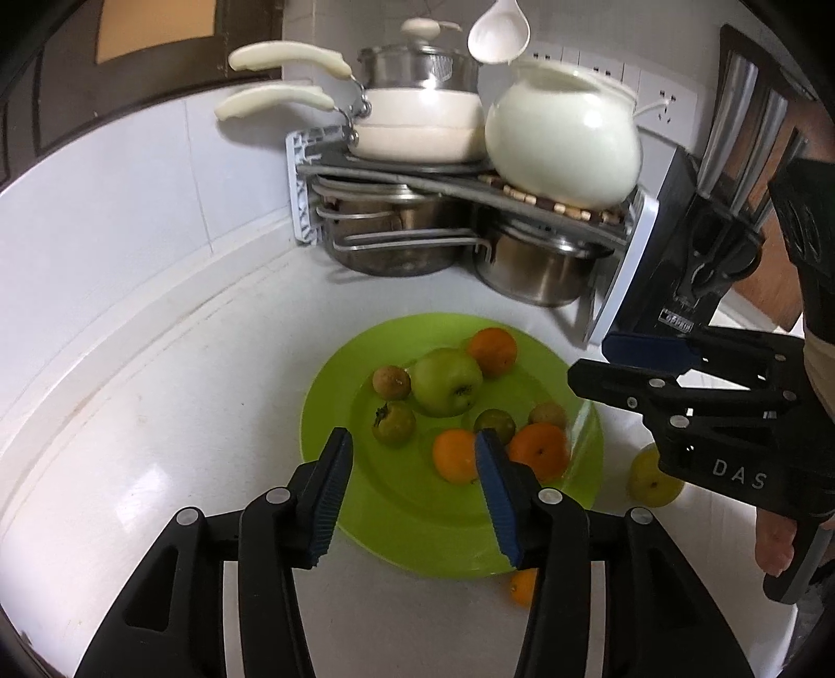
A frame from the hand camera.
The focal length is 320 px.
**what depth is the green apple at x=446, y=381 at
Report lengths in cm. Digits only.**
21

**What is the direct line distance between the lime-green plate at x=413, y=537 and the small orange at x=521, y=586, in cm? Digits only.**
7

**what is distance of the white jug at x=563, y=143 to the camera
Report lengths in cm. Digits only.**
19

**Between the yellow-green fruit at x=649, y=476 and the cream saucepan at x=418, y=122, which is at greater depth?**
cream saucepan

**Looking at the picture, what's the actual width of the green apple at x=446, y=381, in cm? Digits only.**
5

**Depth comparison between the corner rack at x=460, y=177 and the lime-green plate at x=413, y=537: which is farther?**
corner rack

